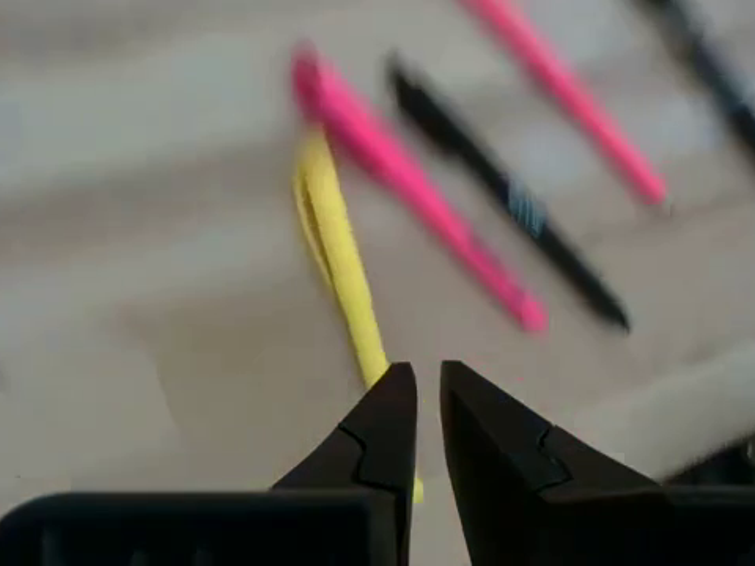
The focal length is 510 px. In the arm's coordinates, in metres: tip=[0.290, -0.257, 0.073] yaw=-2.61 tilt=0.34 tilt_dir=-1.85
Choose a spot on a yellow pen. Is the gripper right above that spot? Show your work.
Yellow pen: at (334, 258)
Where the gripper would land: (349, 316)
Gap right in the image ≈ -0.005 m
Gap up in the image ≈ 0.021 m
Image right, in the arm's axes = (cos(yaw), sin(yaw)) = (cos(-2.61), sin(-2.61)) = (-0.862, -0.507)
Image up, in the arm's axes = (-sin(yaw), cos(yaw)) = (0.507, -0.862)
Move = gap right · image right + gap up · image up = -0.005 · (-0.862, -0.507) + 0.021 · (0.507, -0.862) = (0.015, -0.016) m
New position = tip + move = (0.290, -0.257) + (0.015, -0.016) = (0.305, -0.273) m
Length of the move = √(0.015² + (-0.016)²) = 0.022 m
Lined up (within 0.02 m)? 0.022 ≥ 0.02, so no
